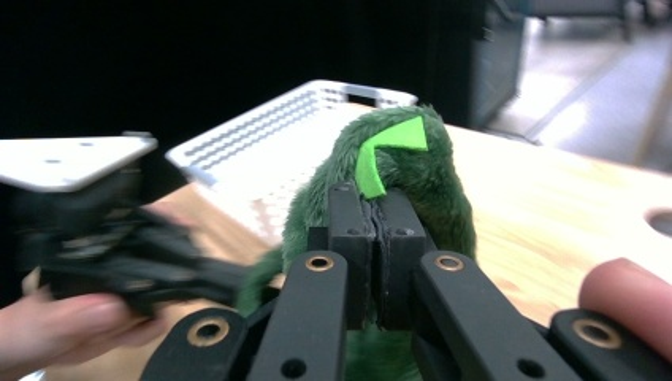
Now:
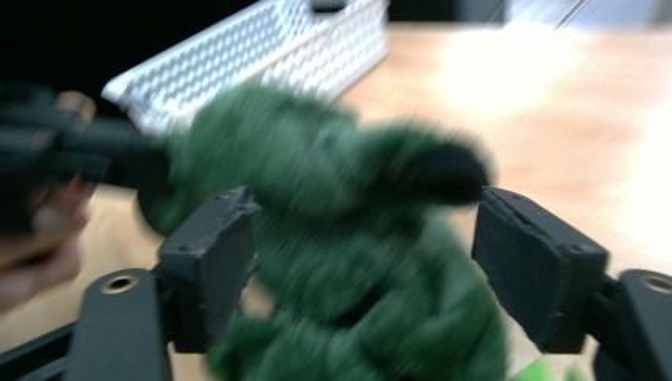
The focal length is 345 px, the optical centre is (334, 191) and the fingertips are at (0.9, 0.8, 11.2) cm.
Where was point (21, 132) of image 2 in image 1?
[163, 267]
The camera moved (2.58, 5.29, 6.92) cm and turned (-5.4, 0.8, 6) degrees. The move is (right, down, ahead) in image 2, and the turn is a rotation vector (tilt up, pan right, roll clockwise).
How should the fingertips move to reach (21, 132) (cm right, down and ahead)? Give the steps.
Match in image 1: (163, 267)
Lens distortion: small
Corrected for the turn = (163, 267) rotated by (5.4, -0.8, -6) degrees = (167, 251)
Disparity in x = 167 - 21 = 146 px
Pixels from centre = 167 - 334 = -167 px
Depth = (focal length * move right - pixels from centre * move ahead) / disparity = (345 * 2.58 - (-167) * 6.92) / 146 = (890.1 - (-1155.64)) / 146 = 2045.74 / 146 = 14.0 cm
Right of the camera = (x - centre x) * depth / focal length = (21 - 334) * 14.0 / 345 = -12.7 cm
Down from the camera = (y - centre y) * depth / focal length = (132 - 191) * 14.0 / 345 = -2.4 cm
From the fingertips = (right, down, depth) - fingertips = (-12.7, -2.4, 14.0) - (0.9, 0.8, 11.2) = (-13.6, -3.2, 2.8) cm
Between the fingers? no
